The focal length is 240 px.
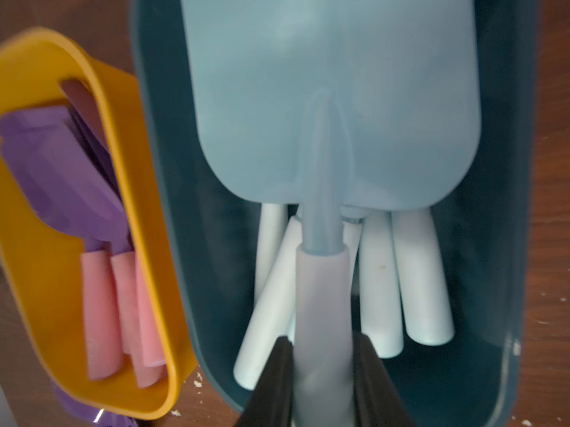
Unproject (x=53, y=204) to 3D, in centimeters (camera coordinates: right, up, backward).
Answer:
(-19.7, 0.7, -22.6)

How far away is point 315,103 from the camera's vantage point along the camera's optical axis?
82 millimetres

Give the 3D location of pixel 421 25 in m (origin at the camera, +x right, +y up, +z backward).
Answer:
(0.043, 0.055, -0.072)

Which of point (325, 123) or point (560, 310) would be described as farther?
point (560, 310)

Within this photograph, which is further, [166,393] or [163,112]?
[166,393]

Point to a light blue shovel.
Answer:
[326,289]

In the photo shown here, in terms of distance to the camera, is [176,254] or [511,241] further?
[176,254]

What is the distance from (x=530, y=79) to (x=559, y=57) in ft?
0.27

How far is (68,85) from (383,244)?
250 mm

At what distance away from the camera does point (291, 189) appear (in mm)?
89

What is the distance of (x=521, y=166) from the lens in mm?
79

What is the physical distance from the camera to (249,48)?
0.282 feet

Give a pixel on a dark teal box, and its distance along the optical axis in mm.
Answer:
(169,228), 134 mm

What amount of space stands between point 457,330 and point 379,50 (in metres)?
0.15

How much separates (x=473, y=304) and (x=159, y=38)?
20.6cm

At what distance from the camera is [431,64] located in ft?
0.24

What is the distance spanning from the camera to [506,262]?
88 millimetres

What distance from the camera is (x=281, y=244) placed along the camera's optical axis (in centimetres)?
15.1

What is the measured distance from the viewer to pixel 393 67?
0.248ft
